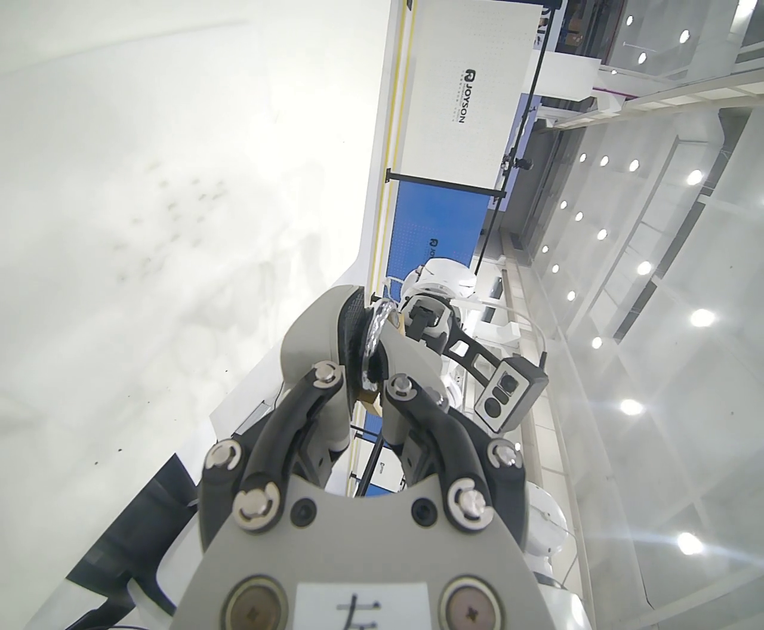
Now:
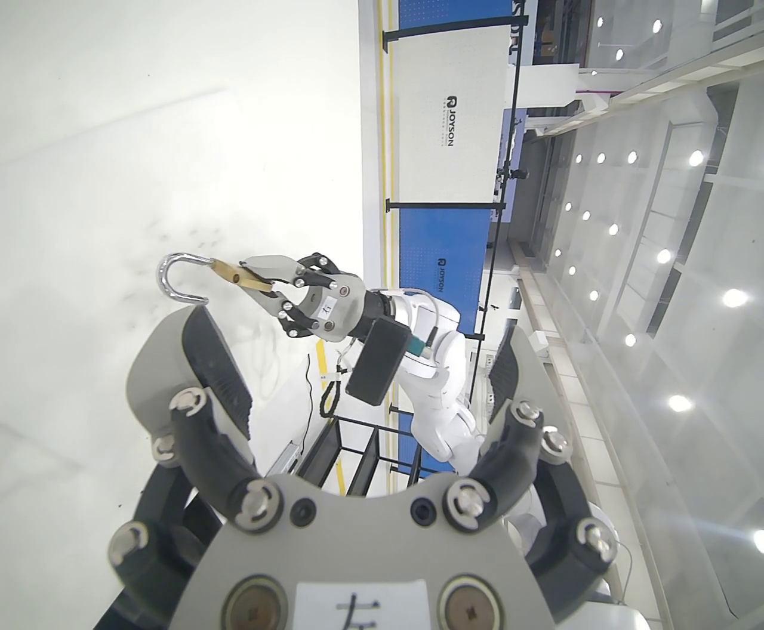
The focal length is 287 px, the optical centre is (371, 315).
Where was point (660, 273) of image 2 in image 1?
[637, 283]
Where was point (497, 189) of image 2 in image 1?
[500, 176]
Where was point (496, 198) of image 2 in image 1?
[498, 185]
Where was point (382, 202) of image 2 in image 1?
[382, 171]
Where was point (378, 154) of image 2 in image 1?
[385, 119]
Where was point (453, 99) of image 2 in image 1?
[472, 73]
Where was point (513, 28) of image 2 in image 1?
[544, 10]
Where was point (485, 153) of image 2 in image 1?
[494, 136]
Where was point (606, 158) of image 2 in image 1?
[608, 162]
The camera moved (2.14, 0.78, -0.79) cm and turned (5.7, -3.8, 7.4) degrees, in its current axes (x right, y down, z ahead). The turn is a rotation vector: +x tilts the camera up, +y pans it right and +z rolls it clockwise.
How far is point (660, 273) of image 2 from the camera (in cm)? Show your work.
Match in image 1: (637, 283)
Lens distortion: too large to triangulate
Estimated depth ≈ 618.5 cm
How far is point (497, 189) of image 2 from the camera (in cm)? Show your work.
Match in image 1: (500, 176)
Lens distortion: small
With the camera's turn undone = (500, 176) rotated by (-5.7, 3.8, -7.4) degrees = (500, 190)
Parallax in x = 500 - 497 = 3 px, too small to triangulate
Estimated depth ≈ 260.4 cm
